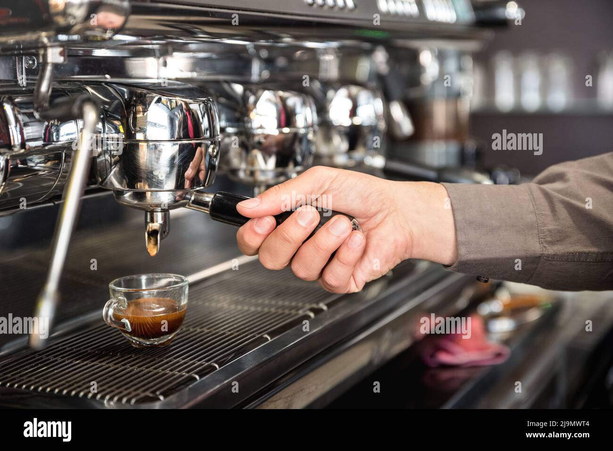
<question>Find the depth of the shirt cuff.</question>
<answer>That's 0.914 m.</answer>
<question>If I'm looking through this camera, how far away is point x=227, y=258?</question>
<answer>Maybe 1.084 m.</answer>
<question>is the steam wand behind the glass espresso cup depth-wise
(yes/no)</question>
<answer>no</answer>
<question>Along the viewing direction, how far away is point x=186, y=71?</question>
<answer>Around 0.931 m.</answer>
<question>What's the range from the camera to point x=410, y=188?</question>
<answer>Roughly 0.922 m from the viewpoint.</answer>
